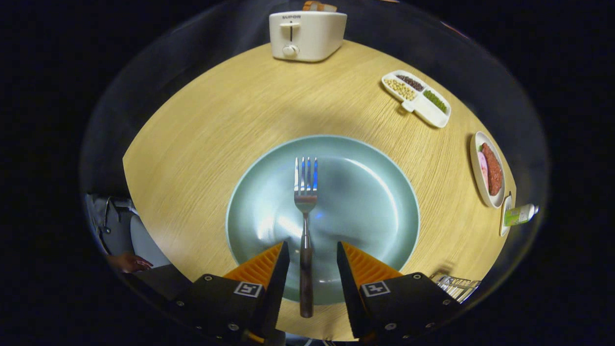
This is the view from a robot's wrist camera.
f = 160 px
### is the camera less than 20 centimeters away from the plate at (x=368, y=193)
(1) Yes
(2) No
1

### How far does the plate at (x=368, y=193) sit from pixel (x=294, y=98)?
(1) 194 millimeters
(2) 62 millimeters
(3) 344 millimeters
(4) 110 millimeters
1

